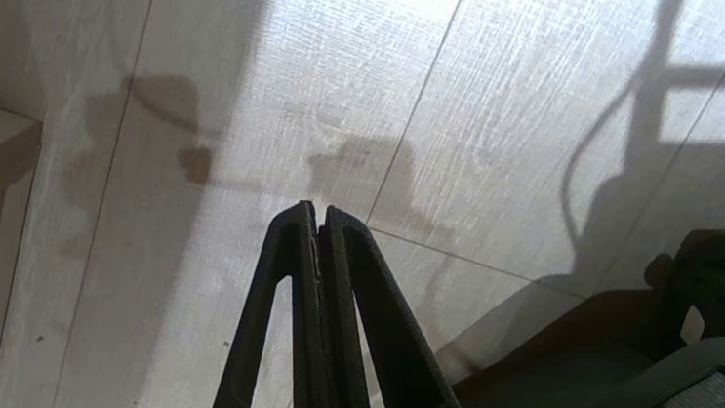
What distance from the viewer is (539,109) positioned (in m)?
0.461

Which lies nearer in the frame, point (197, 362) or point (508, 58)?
point (508, 58)

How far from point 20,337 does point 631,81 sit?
48.2 cm

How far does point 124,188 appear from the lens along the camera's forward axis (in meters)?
0.437

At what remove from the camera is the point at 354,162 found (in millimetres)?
455

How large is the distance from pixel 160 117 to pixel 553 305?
32.6cm

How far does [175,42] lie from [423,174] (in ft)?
0.631

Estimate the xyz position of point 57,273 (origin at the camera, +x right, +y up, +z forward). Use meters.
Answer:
(-0.230, -0.052, 0.449)

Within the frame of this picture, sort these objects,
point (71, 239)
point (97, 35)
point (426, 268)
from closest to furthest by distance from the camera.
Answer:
point (97, 35), point (71, 239), point (426, 268)

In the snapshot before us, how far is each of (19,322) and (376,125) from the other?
0.311 meters

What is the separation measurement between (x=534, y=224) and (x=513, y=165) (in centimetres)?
4.9

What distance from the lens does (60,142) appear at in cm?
41.9

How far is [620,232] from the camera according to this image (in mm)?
499

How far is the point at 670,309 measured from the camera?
0.472 m

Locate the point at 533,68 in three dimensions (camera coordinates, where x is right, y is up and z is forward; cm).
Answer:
(11.0, 8.8, 45.2)

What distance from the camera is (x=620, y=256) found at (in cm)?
50.6

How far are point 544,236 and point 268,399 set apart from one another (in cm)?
25.9

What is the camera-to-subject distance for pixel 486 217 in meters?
0.482

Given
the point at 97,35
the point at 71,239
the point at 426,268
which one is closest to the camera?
the point at 97,35

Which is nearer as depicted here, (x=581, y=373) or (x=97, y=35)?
(x=97, y=35)

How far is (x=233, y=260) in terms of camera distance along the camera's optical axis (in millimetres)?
466

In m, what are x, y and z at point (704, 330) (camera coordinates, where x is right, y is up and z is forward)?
(0.220, -0.084, 0.449)

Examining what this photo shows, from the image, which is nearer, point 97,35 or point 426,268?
point 97,35
